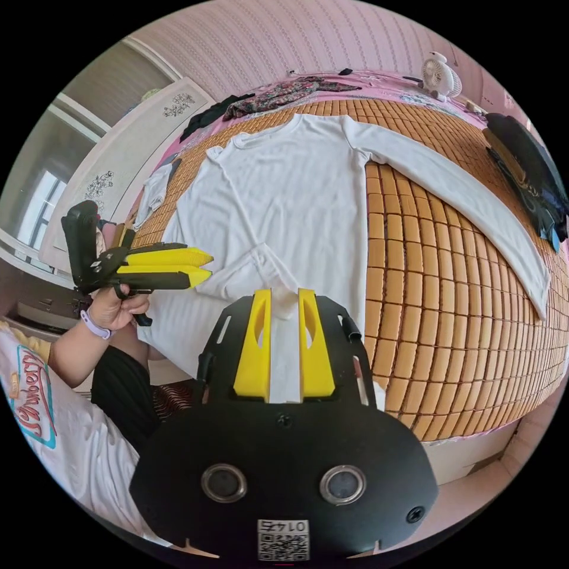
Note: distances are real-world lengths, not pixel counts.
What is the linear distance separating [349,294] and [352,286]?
0.01 metres

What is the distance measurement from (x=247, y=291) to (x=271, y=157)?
0.30 meters

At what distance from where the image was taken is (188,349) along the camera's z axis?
0.24 metres

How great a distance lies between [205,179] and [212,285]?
308 mm

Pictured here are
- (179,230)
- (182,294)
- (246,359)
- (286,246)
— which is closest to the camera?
(246,359)

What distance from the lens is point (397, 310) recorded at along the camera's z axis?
0.15 m

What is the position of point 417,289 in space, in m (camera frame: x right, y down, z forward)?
(0.144, -0.001, 0.148)

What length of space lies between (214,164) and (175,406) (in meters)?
0.63

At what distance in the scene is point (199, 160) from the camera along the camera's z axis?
0.44m

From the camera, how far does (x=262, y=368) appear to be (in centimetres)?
6.6

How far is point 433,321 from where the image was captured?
135 mm

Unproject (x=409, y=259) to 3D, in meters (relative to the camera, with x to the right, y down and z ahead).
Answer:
(0.142, -0.035, 0.158)

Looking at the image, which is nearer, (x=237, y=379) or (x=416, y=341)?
(x=237, y=379)

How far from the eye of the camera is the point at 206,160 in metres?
0.36

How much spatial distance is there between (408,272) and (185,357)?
1.119 feet

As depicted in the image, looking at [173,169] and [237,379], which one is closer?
[237,379]

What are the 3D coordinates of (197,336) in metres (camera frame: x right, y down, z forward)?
(-0.139, 0.073, 0.234)

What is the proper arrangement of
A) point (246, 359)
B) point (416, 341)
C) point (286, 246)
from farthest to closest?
1. point (286, 246)
2. point (416, 341)
3. point (246, 359)

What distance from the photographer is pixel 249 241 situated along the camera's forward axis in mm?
241

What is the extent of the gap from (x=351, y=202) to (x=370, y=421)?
0.781ft

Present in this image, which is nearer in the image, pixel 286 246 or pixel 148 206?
pixel 286 246

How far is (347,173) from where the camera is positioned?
21.6 cm

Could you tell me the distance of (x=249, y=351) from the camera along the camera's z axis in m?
0.07
